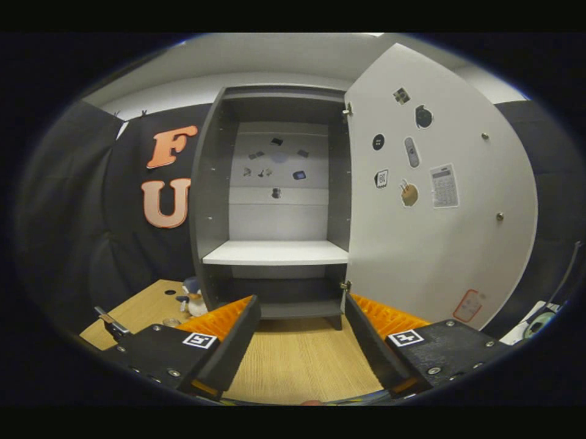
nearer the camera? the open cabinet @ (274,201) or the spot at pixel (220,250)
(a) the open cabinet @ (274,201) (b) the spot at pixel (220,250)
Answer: b
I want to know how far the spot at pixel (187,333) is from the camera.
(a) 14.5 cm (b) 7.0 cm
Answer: b
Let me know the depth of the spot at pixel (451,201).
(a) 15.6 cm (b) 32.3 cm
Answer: a
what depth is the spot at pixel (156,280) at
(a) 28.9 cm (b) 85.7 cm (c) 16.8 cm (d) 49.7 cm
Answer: b
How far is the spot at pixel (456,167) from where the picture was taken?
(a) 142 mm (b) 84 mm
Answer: a
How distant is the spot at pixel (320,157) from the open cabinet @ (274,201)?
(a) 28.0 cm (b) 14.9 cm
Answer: a
